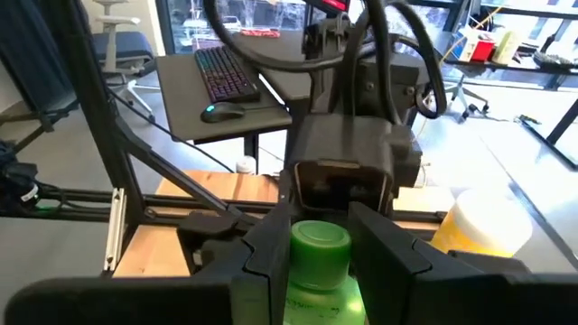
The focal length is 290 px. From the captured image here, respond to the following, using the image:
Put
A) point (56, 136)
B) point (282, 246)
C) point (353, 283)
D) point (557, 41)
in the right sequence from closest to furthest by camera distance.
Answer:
point (282, 246), point (353, 283), point (56, 136), point (557, 41)

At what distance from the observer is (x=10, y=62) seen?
80.25 inches

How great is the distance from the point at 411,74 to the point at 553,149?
3.394m

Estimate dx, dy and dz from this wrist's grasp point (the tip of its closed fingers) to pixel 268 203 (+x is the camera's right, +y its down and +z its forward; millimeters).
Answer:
(-72, 77, 578)

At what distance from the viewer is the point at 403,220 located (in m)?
0.693

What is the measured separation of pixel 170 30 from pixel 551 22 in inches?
165.11

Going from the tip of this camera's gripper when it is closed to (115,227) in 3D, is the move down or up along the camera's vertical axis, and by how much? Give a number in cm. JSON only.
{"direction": "down", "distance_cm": 10.6}

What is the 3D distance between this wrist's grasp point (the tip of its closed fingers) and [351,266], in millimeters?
22

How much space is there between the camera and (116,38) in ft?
7.408

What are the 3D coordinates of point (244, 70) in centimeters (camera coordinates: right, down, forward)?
(-18.5, -33.6, 106.8)

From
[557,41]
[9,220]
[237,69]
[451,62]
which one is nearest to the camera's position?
[237,69]

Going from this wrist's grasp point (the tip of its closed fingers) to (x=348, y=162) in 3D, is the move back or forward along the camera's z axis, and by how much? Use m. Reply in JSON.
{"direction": "forward", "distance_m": 0.023}

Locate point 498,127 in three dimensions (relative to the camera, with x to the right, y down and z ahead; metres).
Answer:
(2.066, -0.356, 2.936)

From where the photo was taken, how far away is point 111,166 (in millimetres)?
527

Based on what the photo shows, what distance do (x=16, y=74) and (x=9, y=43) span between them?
21.4 cm

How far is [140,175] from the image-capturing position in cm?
73.1

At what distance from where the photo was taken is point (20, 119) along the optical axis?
2354mm

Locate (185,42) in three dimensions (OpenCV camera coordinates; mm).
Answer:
(-1251, -1375, 3331)

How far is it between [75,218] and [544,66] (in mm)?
2642

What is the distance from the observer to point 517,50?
2.115 m

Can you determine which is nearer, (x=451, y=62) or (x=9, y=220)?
(x=9, y=220)

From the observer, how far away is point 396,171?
0.454 feet

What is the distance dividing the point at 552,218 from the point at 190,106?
2.419 m

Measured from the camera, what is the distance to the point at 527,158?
2.544 m

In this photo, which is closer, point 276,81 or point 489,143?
point 276,81

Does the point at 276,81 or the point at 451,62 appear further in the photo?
the point at 451,62

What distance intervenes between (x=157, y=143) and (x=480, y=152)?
271.0cm
